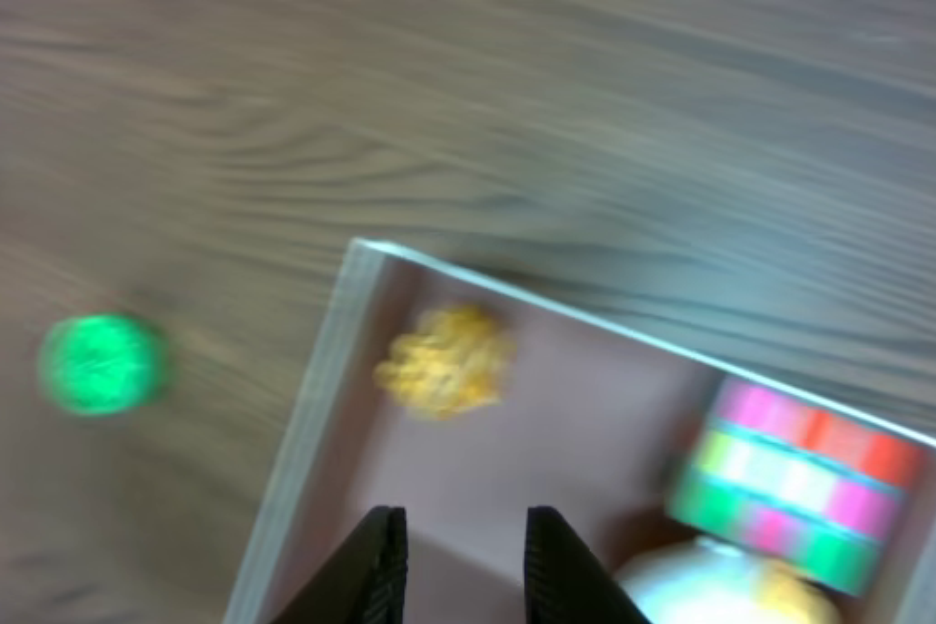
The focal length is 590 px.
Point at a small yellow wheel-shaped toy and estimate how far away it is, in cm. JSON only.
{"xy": [441, 372], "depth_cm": 22.9}
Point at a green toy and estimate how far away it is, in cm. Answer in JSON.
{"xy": [102, 365], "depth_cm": 29.4}
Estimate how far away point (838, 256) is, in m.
0.243
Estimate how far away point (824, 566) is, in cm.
19.3
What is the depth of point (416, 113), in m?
0.283
